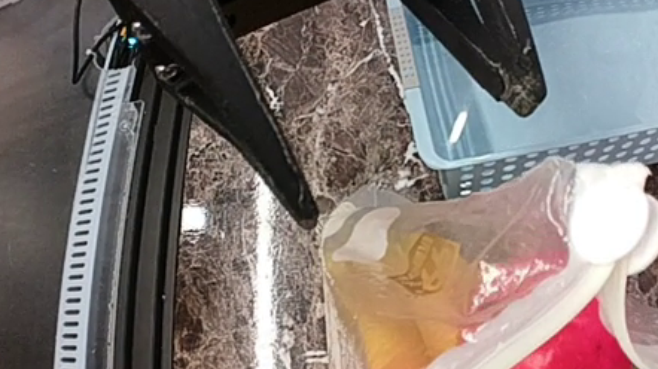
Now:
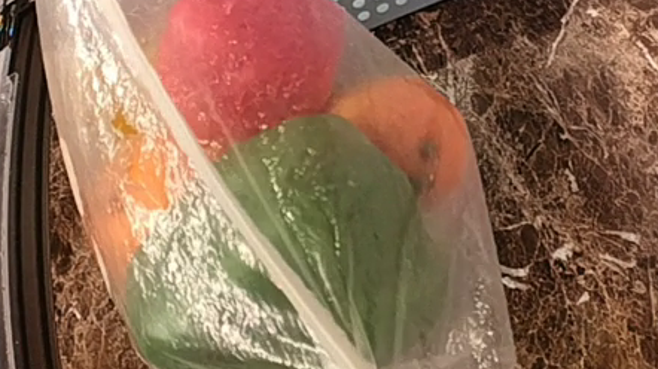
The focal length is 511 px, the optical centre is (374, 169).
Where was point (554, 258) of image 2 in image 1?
out of view
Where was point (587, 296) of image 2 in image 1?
out of view
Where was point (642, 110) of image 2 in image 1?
out of view
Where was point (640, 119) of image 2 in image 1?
out of view
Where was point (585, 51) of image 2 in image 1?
out of view
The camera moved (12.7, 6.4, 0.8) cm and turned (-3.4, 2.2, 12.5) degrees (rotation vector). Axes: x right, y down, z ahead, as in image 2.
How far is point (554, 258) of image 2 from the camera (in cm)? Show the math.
In image 1: out of view, so can't triangulate
Depth ≈ 29.3 cm
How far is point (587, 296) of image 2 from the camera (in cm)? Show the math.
In image 1: out of view, so can't triangulate
Depth ≈ 28.0 cm
